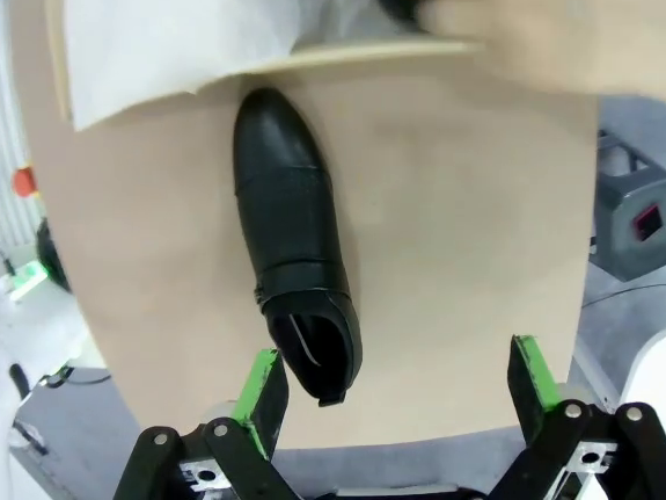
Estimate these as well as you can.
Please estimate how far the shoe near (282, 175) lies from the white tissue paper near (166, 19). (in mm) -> 149 millimeters.
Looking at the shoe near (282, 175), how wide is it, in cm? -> 7.3 centimeters.
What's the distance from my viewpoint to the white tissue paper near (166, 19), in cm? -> 21.8 centimeters.
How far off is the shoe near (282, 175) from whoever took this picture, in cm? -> 32.2 centimeters.
